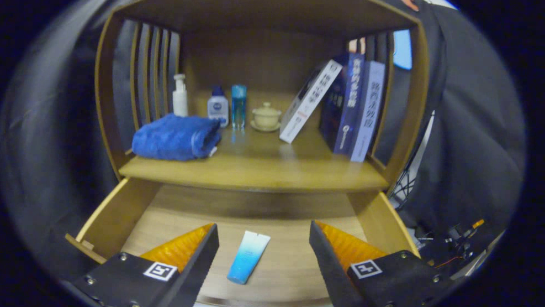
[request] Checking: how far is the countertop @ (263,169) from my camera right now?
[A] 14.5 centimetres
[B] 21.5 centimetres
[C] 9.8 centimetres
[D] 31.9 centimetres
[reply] D
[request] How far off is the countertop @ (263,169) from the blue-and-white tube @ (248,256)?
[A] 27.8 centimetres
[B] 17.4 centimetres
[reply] B
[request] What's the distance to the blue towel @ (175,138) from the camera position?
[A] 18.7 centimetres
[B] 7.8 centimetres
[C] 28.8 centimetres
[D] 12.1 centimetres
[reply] C
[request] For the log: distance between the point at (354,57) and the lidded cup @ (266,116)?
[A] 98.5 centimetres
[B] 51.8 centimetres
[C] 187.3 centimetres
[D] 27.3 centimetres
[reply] D
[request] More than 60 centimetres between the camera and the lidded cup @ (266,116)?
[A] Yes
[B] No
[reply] B
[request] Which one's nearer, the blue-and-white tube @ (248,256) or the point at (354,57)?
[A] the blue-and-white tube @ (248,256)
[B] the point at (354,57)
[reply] A
